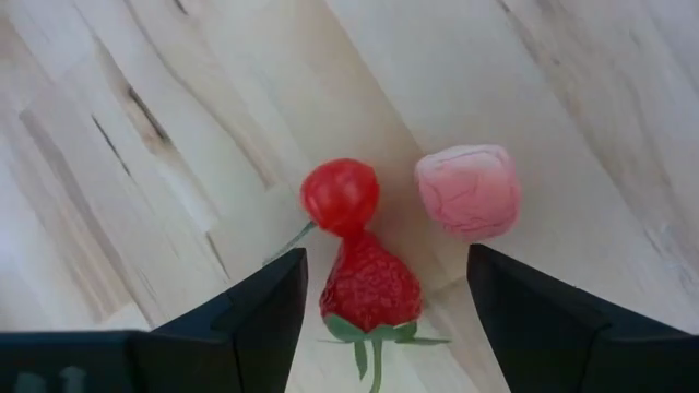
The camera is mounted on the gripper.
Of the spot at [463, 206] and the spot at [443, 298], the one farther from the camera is the spot at [443, 298].
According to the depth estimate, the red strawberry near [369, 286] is 10.2 centimeters from the camera.
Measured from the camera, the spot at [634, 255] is 10.9 centimeters away.
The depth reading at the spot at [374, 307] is 10.1 centimeters.
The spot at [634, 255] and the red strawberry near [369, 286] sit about 8.3 centimeters from each other.
